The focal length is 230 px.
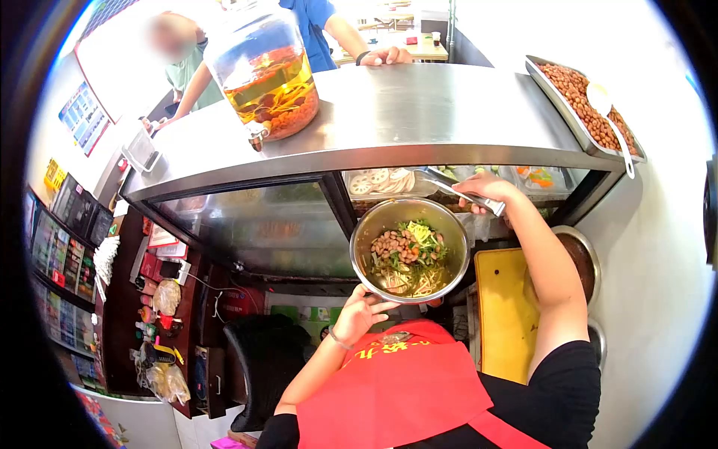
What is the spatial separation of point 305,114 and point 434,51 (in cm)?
179.0

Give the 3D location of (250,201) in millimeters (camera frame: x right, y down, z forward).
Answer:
(-371, -34, 626)

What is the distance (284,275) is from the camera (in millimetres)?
1148

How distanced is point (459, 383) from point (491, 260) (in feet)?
1.70

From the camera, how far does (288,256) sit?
1024mm

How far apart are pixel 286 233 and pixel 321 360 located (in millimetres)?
585

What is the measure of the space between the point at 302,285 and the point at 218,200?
72.2cm

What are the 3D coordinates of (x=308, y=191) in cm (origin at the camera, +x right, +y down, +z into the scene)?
(-17.5, -5.9, 60.4)

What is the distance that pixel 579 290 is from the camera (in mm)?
234

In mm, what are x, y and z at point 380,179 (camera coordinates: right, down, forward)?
(19, -86, 579)

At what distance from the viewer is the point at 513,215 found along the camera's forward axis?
33.2 centimetres

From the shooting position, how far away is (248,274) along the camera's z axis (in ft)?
3.59

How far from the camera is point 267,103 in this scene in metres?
0.37

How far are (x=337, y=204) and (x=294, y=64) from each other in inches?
11.16

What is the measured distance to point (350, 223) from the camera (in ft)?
1.73

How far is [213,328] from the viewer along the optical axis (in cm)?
76.4

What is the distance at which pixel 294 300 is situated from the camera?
1.38 metres
